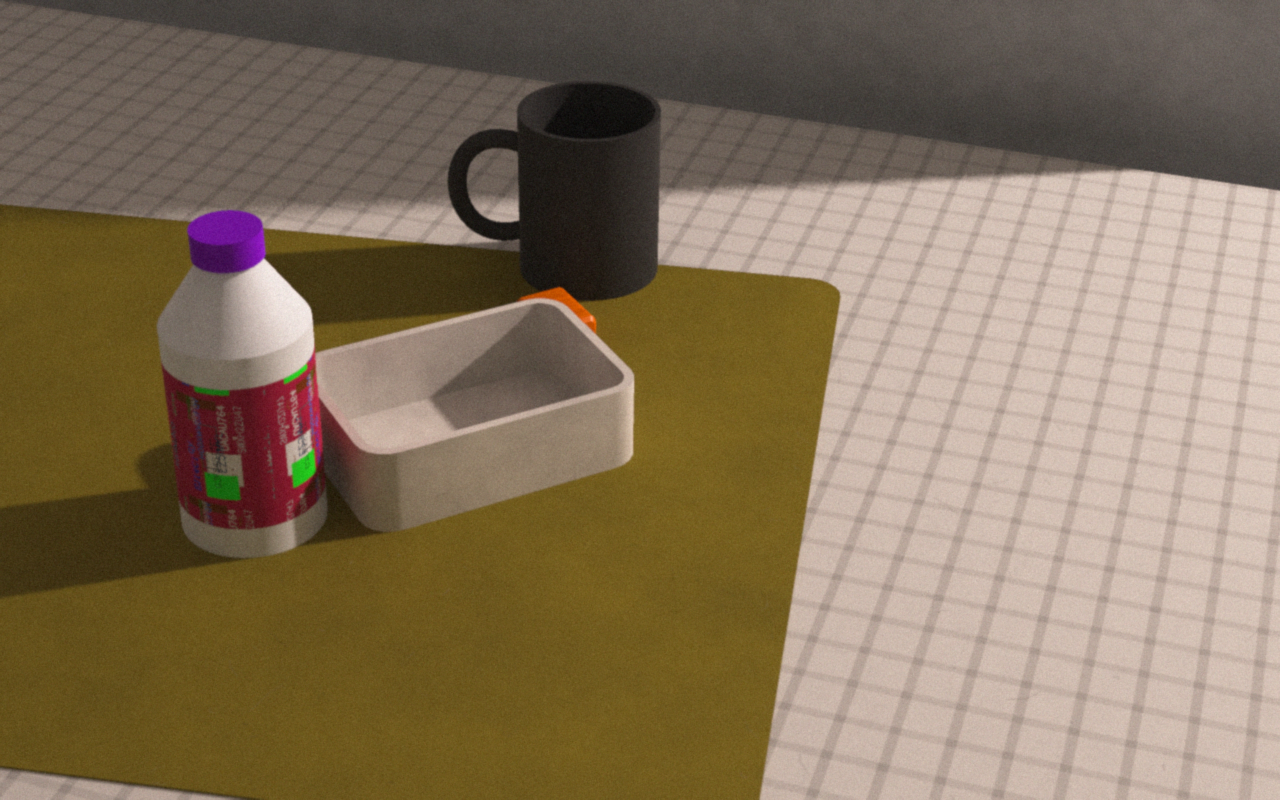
the mug at (577,188) ↔ the tray at (464,393) distance:
4.9 inches
distance camera to pixel (1073,237):
45.3 inches
camera distance the mug at (577,188) minus the bottle at (242,396):
7.8 inches
closer: pixel (241,298) or the tray at (464,393):
pixel (241,298)
sensor-to-pixel (607,643) distance:
33.3 inches
estimated depth of pixel (221,266):
32.8 inches
pixel (833,495) range from camera:
36.9 inches
pixel (581,297) observed depth:
42.5 inches
